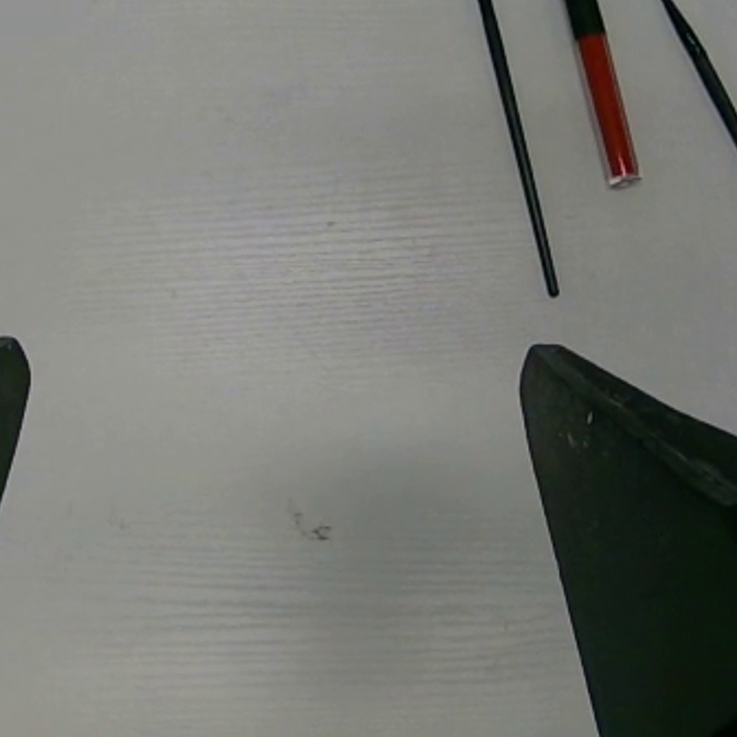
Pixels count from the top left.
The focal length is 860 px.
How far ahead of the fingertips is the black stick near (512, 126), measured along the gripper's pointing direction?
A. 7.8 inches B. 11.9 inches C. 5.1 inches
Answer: A.
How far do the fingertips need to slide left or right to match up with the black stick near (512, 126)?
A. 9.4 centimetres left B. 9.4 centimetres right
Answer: B.
